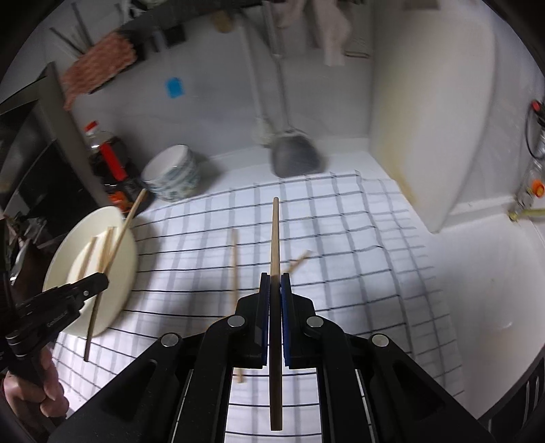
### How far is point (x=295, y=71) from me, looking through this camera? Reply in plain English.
Somewhere near 31.9 cm.

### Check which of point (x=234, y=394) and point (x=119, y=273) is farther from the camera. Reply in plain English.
Probably point (x=119, y=273).

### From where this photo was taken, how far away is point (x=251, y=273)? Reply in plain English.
The camera is 29.5 cm from point (x=251, y=273).

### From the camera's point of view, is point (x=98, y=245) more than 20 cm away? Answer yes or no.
yes

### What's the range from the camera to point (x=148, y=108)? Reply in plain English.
34.6 cm.

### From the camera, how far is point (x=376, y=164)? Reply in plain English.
That's 42.0 cm.

